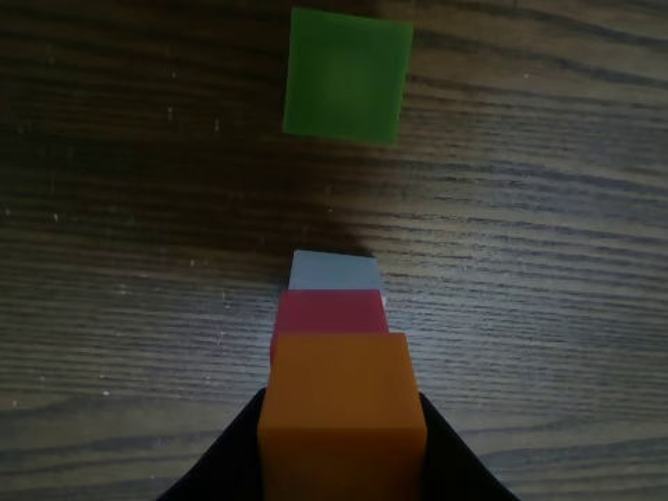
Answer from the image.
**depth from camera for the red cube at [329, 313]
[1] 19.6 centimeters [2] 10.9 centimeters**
[2] 10.9 centimeters

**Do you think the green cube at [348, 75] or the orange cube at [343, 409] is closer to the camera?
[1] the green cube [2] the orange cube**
[2] the orange cube

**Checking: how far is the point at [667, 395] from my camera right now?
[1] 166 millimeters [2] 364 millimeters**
[1] 166 millimeters

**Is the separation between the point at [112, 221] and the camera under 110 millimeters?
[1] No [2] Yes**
[1] No

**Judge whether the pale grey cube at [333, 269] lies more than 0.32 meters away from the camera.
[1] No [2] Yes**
[1] No

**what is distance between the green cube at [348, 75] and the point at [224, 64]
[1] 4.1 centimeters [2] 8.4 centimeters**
[1] 4.1 centimeters

